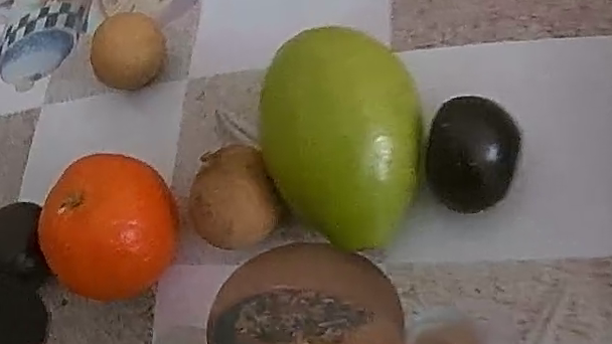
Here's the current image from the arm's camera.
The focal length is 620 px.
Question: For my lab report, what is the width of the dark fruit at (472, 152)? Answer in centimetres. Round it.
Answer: About 2 centimetres.

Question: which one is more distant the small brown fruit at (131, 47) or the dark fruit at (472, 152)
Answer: The small brown fruit.

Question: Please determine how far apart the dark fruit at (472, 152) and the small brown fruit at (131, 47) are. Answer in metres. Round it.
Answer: About 0.11 metres.

